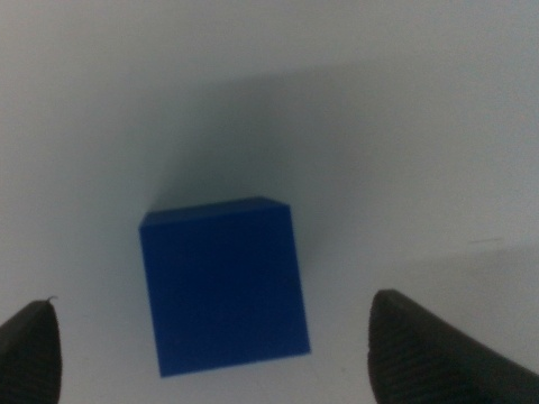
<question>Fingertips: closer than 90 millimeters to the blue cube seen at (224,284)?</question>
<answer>yes</answer>
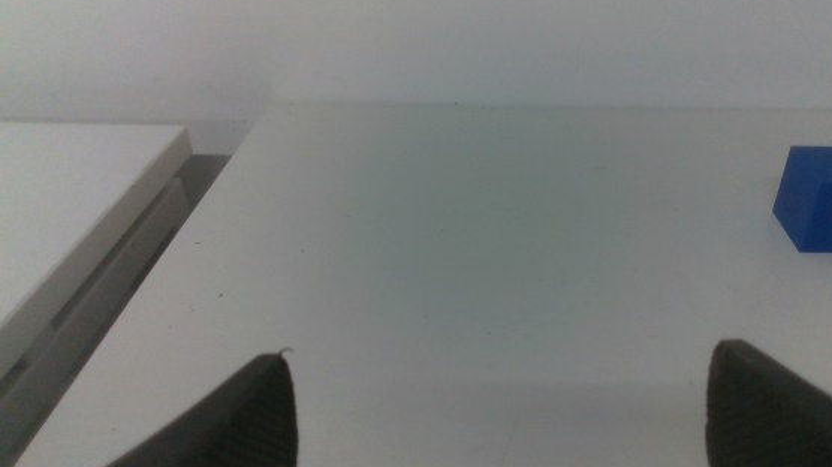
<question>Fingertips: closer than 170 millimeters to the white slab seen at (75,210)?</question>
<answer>no</answer>
